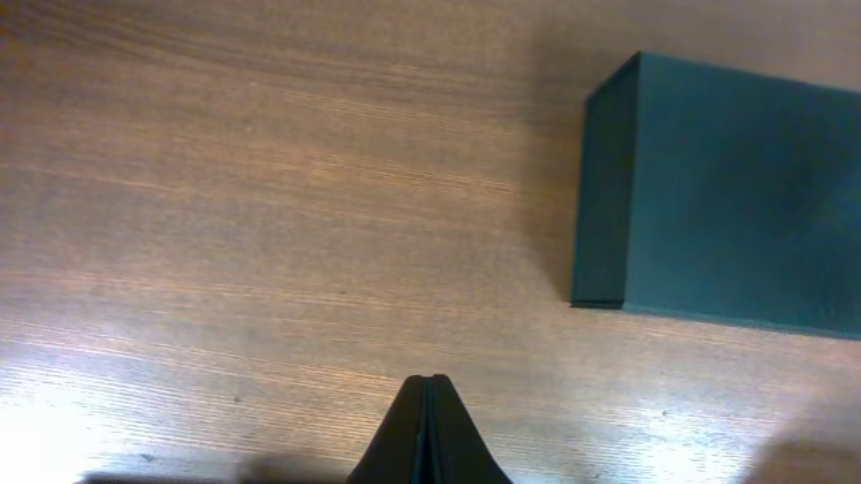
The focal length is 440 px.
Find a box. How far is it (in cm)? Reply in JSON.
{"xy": [719, 241], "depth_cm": 29.4}
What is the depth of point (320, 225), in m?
0.34
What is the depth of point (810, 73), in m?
0.42
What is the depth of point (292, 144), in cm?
34.7
